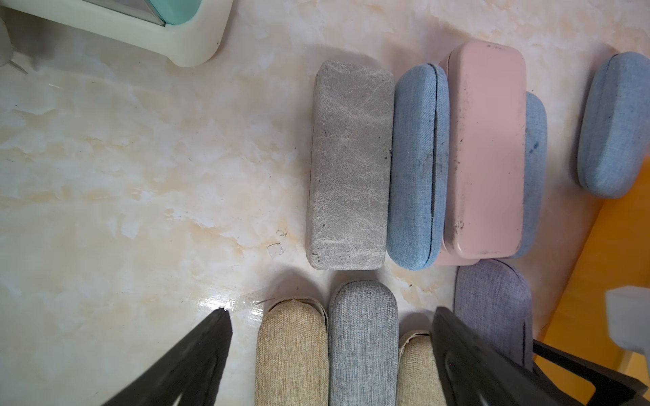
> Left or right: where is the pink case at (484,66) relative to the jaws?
right
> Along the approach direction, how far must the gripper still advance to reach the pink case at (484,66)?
13.6 centimeters
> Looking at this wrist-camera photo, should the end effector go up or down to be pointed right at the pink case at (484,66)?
up
